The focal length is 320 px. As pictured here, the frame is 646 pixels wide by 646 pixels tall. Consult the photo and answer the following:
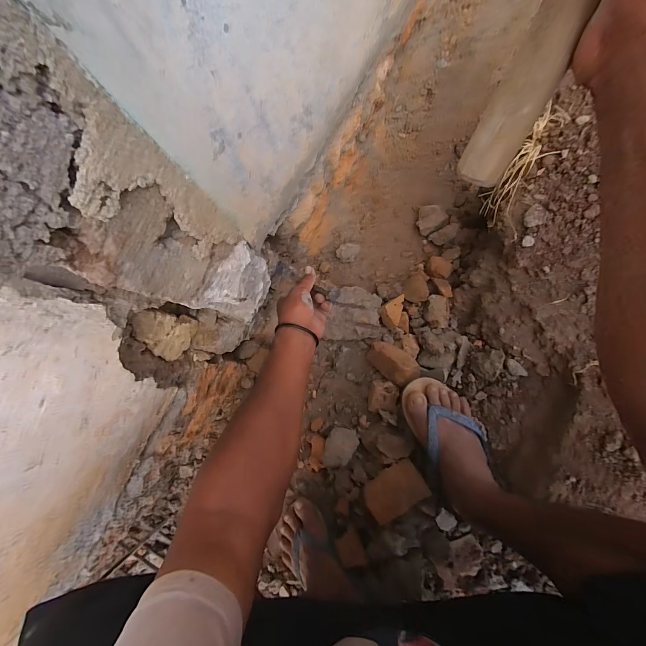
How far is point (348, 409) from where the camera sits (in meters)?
0.69

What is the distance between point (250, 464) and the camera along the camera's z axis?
0.33m

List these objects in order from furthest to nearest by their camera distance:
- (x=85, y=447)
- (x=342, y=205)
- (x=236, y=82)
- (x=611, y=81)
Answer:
(x=342, y=205), (x=85, y=447), (x=236, y=82), (x=611, y=81)

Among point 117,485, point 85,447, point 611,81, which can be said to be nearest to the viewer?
point 611,81

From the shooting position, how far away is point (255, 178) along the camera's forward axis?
1.336 ft

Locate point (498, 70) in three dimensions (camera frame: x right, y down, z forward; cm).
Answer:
(43.0, -61.8, 77.4)

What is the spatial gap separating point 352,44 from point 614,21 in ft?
1.39

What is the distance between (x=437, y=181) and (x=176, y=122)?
0.65 m

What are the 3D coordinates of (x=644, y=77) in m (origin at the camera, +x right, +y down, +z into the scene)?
(0.150, -0.115, 0.146)

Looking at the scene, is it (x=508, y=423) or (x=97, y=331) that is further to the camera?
(x=508, y=423)

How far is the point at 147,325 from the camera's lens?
0.40 m

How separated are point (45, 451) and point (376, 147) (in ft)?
2.64

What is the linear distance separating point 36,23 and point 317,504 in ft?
2.41

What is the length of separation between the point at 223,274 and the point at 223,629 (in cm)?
30.3

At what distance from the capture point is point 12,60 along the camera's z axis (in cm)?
12.9

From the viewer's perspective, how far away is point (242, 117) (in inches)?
13.09

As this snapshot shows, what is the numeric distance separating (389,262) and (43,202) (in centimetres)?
64.4

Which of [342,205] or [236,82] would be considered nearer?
[236,82]

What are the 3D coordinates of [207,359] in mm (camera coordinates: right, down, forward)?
(-199, 64, 549)

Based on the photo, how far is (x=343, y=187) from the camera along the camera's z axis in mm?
714

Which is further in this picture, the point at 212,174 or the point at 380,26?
the point at 380,26

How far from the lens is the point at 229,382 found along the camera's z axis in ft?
2.24

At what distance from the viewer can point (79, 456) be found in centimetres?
37.1
